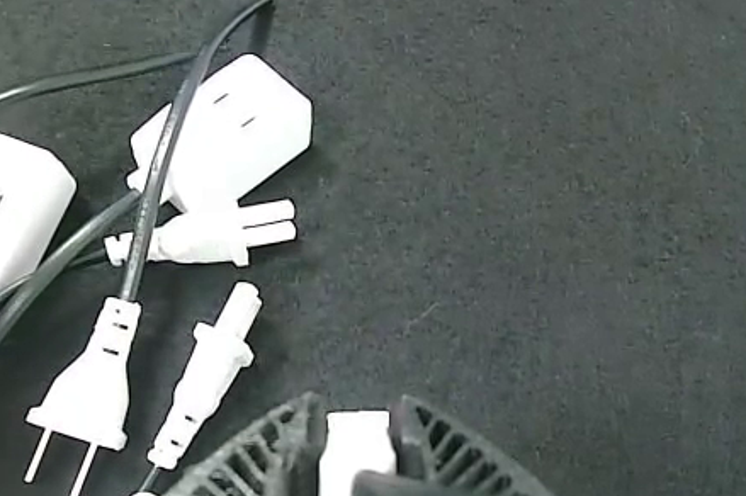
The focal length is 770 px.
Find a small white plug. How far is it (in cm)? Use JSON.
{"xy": [85, 405], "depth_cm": 19.6}
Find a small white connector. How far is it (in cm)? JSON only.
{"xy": [221, 354], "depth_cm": 20.4}
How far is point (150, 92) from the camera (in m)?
0.246
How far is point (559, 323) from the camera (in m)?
0.232
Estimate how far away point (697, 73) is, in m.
0.269
